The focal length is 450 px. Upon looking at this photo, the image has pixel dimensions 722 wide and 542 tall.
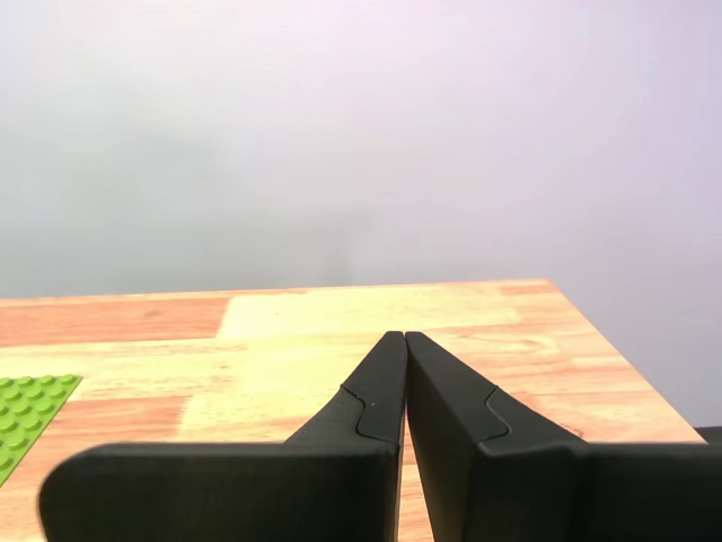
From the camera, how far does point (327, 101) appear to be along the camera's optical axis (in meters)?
0.912

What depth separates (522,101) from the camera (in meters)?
0.937

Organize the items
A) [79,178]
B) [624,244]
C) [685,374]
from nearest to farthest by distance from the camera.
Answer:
[79,178], [624,244], [685,374]

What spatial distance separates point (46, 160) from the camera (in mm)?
921

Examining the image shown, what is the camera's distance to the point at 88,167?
0.933 meters

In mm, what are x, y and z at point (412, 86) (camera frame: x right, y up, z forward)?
(90, 379, 911)

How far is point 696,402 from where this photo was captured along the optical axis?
4.414 ft

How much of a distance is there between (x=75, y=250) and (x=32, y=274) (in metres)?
0.126

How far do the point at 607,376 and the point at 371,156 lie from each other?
715mm

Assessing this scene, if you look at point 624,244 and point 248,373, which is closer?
point 248,373

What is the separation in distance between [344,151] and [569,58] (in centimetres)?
50.0

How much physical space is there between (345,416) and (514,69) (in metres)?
0.998

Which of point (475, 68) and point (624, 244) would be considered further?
point (624, 244)

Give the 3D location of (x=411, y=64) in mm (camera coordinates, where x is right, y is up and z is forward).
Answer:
(86, 415, 894)

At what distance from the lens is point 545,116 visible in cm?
95.4

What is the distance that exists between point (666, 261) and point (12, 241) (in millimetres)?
1561

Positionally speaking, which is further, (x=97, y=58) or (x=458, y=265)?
(x=458, y=265)

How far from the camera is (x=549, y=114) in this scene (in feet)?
3.123

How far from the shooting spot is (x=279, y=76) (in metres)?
0.886

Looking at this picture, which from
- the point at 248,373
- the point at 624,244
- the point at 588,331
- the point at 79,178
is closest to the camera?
the point at 248,373

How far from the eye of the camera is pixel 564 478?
39mm

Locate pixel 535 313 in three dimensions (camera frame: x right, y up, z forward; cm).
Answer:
(17.0, -4.3, 45.4)

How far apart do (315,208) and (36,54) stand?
60.2 centimetres
